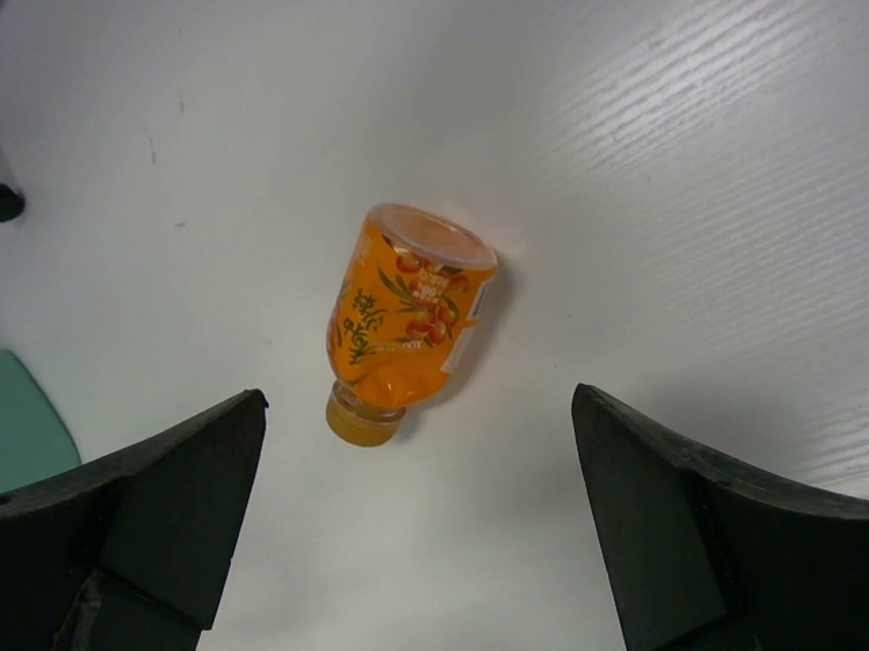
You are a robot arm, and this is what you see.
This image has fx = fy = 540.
Q1. The orange bottle located at (421, 271): how wide?
A) 28 millimeters
B) 41 millimeters
C) 19 millimeters
D) 61 millimeters
A1. D

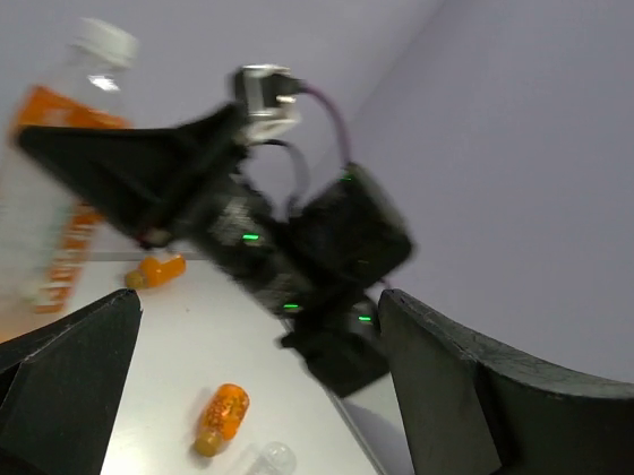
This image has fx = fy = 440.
Q2. The bottle located at (220, 422): how wide?
A) 35 millimeters
B) 20 millimeters
C) 62 millimeters
D) 109 millimeters
A2. C

